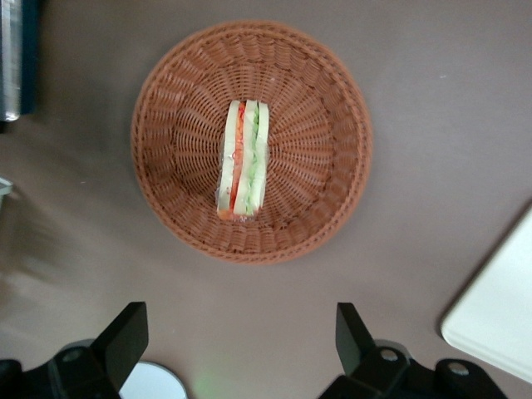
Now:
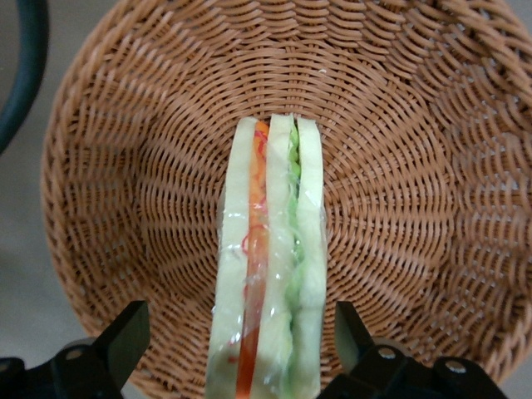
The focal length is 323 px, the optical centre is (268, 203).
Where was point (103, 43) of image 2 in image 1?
[170, 63]
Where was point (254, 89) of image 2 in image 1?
[239, 86]
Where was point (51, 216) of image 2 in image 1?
[136, 145]
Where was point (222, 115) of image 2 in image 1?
[222, 98]
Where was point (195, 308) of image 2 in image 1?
[203, 200]
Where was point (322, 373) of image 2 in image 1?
[268, 233]
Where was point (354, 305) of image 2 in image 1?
[285, 198]
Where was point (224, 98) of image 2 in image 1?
[224, 89]
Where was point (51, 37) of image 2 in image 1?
[128, 48]
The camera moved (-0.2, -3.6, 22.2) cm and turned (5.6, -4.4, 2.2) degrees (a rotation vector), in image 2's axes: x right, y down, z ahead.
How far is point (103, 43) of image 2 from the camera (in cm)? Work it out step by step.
In image 1: (170, 63)
Lens distortion: small
Without the rotation = (170, 63) rotated by (-5.6, 4.4, -2.2) degrees = (195, 105)
Shift in x = 195 − 103 = 92 px
Pixels from centre = 195 − 268 = -73 px
Depth = (focal length × move right − pixels from centre × move ahead) / shift = (323 × (-0.2) − (-73) × 22.2) / 92 = (-64.6 − (-1620.6)) / 92 = 1556 / 92 = 16.9 cm
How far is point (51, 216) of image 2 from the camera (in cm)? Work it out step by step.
In image 1: (136, 145)
Lens distortion: small
Without the rotation = (136, 145) rotated by (-5.6, 4.4, -2.2) degrees = (164, 183)
Shift in x = 164 − 51 = 113 px
Pixels from centre = 164 − 268 = -104 px
Depth = (focal length × move right − pixels from centre × move ahead) / shift = (323 × (-0.2) − (-104) × 22.2) / 113 = (-64.6 − (-2308.8)) / 113 = 2244.2 / 113 = 19.9 cm
